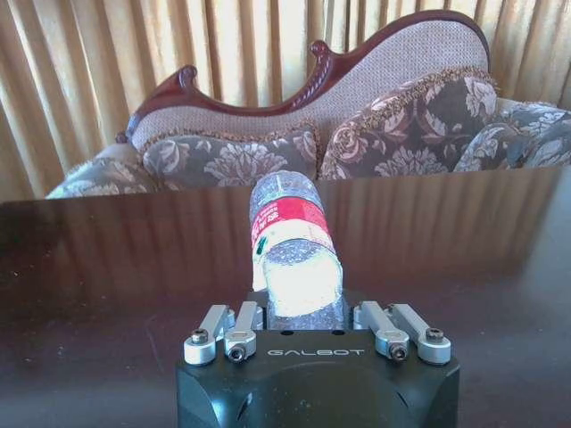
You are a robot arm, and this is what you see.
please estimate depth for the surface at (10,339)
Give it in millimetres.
237 mm

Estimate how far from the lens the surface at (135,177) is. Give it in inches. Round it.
49 in

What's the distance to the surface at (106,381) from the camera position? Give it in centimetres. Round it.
21 cm

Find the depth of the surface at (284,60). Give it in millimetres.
1979 mm

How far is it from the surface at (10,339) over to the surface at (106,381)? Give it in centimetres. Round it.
9 cm

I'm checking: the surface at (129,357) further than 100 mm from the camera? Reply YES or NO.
YES

